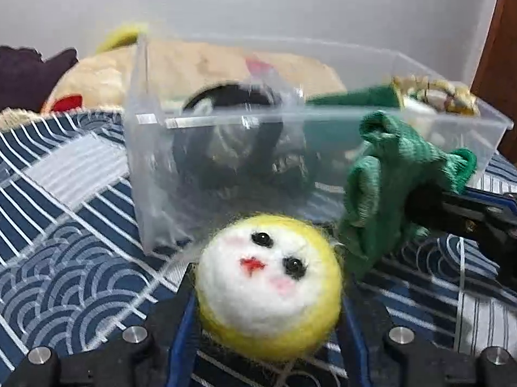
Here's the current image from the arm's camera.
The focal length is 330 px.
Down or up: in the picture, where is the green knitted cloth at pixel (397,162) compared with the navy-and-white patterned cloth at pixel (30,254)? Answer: up
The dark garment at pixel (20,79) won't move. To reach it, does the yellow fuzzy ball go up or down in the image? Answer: up
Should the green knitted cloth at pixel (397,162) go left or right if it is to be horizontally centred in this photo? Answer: left
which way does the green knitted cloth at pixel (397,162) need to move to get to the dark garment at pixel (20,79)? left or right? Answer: left
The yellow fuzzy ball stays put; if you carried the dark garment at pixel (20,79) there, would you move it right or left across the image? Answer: right
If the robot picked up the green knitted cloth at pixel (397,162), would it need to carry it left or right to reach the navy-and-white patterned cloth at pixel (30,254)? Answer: left
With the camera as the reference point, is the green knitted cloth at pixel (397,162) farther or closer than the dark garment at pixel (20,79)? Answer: closer
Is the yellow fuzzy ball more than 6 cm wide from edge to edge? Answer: no
